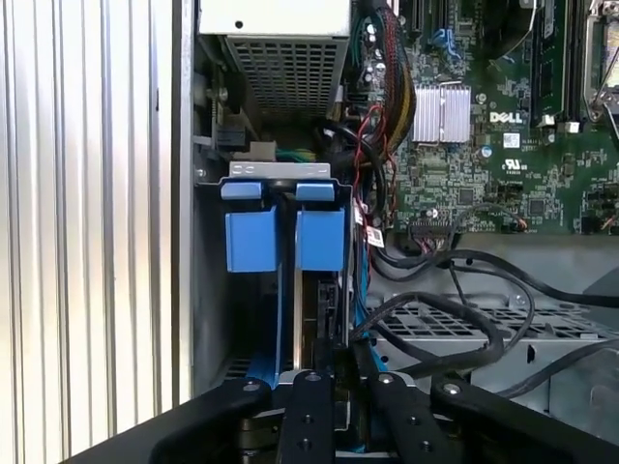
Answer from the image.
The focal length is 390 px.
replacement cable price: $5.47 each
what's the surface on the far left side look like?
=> it's pale and ribbed, with straight lines running up and down.
I want to know how far the spot at (433,243) is from the camera. Answer in a sentence.
=> Seen from the camera, the spot at (433,243) lies at a depth of 30.2 cm.
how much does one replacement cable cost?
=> $5.47
How far is the point at (325,301) from me, looking through this camera? Tell me briefly.
=> The point at (325,301) is at a depth of 17.5 cm.
I need to know which of the spot at (496,151) and the spot at (493,387) is farther from the camera. Answer in a sentence.
=> Of the spot at (496,151) and the spot at (493,387), the one with the larger depth is the spot at (496,151).
Is it the case that the spot at (144,57) is closer to the camera than the spot at (226,283)? Yes or no?
=> No
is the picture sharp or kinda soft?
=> a bit soft and grainy
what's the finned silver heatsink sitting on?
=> the green circuit board
